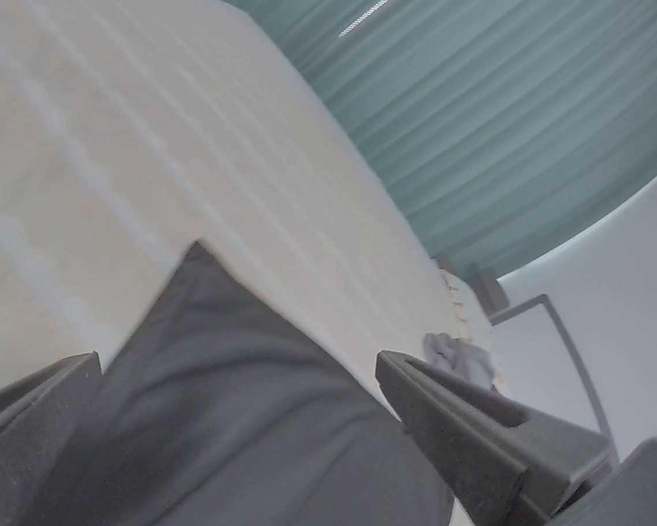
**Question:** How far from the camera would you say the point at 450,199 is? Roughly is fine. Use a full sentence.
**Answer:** From the viewpoint of this photo, the point at 450,199 is 167 centimetres away.

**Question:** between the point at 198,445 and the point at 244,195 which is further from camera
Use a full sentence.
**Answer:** Looking at the point at 198,445 and the point at 244,195, the one further back is the point at 244,195.

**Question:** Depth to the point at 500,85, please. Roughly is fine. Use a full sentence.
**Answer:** The z-distance from the camera to the point at 500,85 is 129 centimetres.

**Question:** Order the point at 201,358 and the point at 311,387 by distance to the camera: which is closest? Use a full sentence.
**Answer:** Between the point at 201,358 and the point at 311,387, the lens is nearest to the point at 201,358.

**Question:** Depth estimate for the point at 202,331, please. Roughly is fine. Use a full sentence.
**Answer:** The point at 202,331 has a depth from the camera of 19 centimetres.

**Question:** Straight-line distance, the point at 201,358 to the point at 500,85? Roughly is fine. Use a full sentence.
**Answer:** The straight-line distance between the point at 201,358 and the point at 500,85 is 172 centimetres.

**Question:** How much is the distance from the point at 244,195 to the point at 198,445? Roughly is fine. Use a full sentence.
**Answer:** In the real scene, the point at 244,195 and the point at 198,445 are separated by 25 centimetres, point to point.

